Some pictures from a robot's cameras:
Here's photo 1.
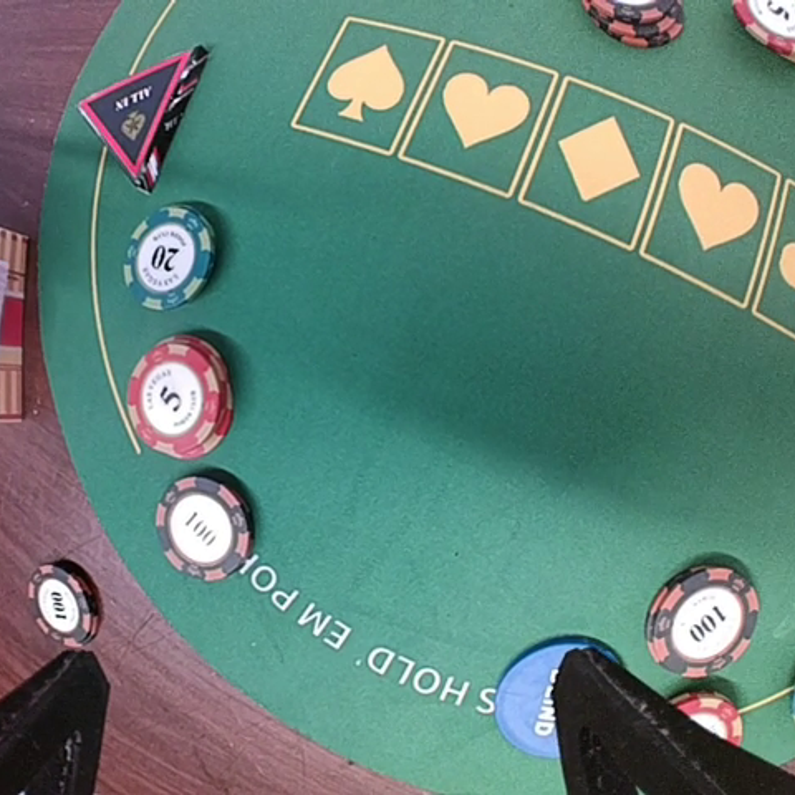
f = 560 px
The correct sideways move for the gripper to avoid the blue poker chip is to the right.
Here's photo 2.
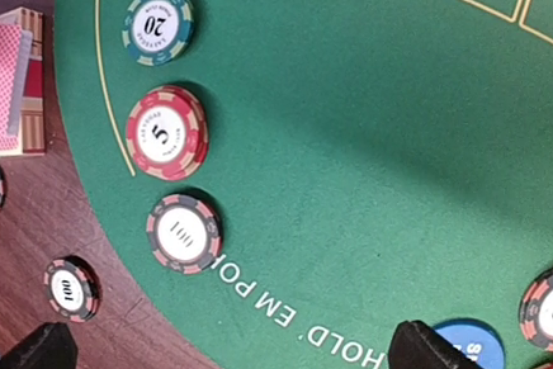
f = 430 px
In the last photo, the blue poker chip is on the left.
